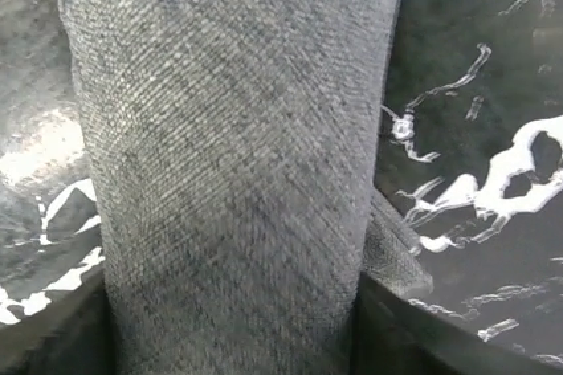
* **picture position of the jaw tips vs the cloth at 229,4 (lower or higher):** lower
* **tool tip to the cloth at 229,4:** 8 cm
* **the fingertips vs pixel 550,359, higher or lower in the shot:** higher
